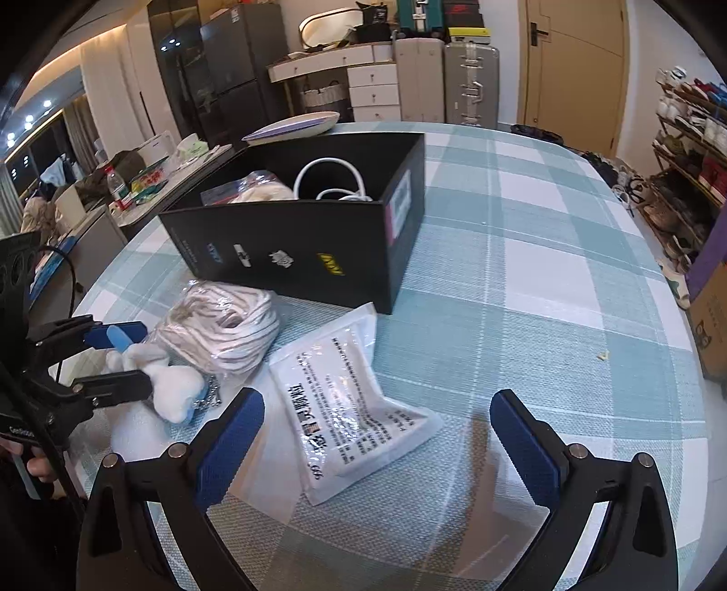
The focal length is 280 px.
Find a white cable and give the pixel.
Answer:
(332, 175)

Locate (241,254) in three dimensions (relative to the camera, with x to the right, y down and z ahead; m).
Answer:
(-0.087, -0.039, 0.161)

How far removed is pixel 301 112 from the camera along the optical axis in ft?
6.060

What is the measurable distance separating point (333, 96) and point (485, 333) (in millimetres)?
2172

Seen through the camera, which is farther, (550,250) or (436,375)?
(550,250)

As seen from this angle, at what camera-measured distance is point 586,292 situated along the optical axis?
6.40 inches

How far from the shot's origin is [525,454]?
75mm

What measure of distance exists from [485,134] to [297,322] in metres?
0.470

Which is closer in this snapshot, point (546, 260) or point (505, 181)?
point (546, 260)

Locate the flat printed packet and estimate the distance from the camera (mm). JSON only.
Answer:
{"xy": [355, 409], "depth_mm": 123}

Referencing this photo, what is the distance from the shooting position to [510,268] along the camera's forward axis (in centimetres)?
18.3

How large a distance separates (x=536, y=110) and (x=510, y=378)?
245.0 cm

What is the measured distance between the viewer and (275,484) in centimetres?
10.9

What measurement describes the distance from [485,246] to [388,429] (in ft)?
0.508

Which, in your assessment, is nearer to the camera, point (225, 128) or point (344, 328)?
point (344, 328)

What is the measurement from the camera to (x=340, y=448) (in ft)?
0.375

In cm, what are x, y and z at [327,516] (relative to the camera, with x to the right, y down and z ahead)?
(-2.2, 9.0, 9.9)

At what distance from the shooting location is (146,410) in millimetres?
119

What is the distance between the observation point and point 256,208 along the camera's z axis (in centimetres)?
12.9
